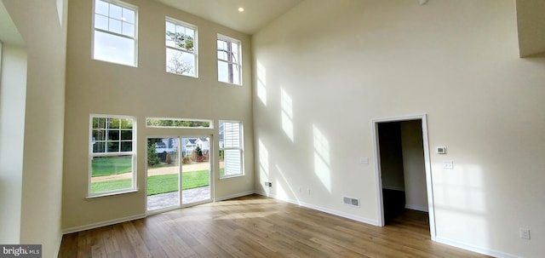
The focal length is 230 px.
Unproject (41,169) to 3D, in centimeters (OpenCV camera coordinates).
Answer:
(-220, 39, 218)

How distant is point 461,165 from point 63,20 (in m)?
6.58

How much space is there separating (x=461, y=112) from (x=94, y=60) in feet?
21.6

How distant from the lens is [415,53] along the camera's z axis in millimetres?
3844

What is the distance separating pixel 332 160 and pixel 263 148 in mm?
2435

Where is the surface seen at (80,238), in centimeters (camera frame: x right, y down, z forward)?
(-331, 189, 396)

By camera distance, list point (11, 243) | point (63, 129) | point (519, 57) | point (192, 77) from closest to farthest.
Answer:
point (11, 243)
point (519, 57)
point (63, 129)
point (192, 77)

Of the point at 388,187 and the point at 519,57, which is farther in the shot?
the point at 388,187

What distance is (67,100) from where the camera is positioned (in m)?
4.29

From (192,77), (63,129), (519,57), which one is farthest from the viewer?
(192,77)

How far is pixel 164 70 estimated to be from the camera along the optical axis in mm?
5578

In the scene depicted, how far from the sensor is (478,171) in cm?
324

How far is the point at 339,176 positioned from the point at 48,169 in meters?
4.58

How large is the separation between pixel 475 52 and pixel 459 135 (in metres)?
1.21

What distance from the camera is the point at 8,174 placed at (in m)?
1.50

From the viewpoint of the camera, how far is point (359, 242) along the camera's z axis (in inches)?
141

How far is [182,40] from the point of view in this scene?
6.07 m

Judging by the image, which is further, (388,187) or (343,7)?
(388,187)

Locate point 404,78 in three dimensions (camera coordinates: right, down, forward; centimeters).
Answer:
(227, -87, 396)

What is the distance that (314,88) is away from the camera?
538 cm

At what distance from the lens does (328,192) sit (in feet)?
16.7

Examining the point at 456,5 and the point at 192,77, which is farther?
the point at 192,77

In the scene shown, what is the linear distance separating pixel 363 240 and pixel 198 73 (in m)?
5.34
